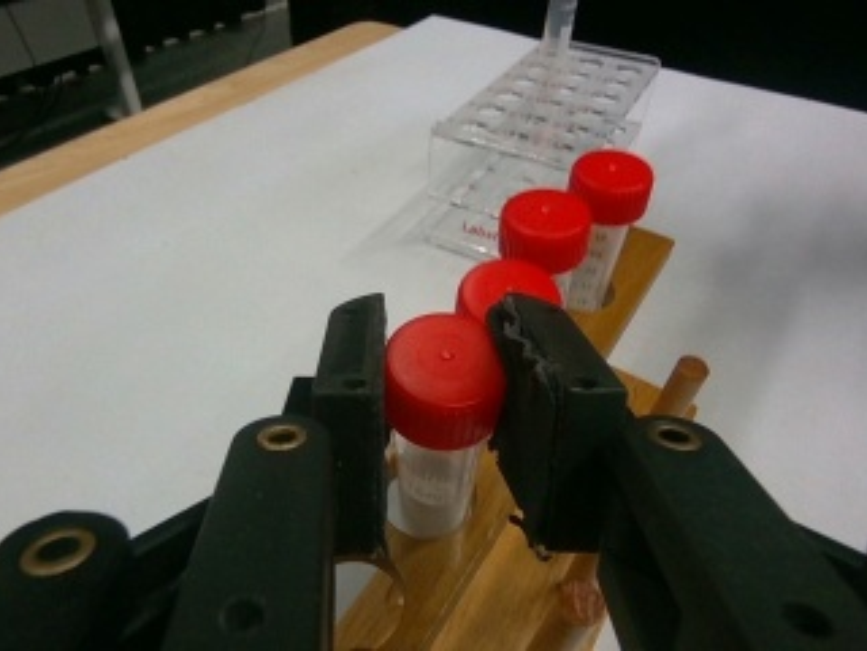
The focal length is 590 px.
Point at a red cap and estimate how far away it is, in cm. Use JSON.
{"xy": [445, 386], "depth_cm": 8.3}
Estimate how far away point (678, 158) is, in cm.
42.1
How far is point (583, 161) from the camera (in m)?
0.155
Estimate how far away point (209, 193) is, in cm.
38.9
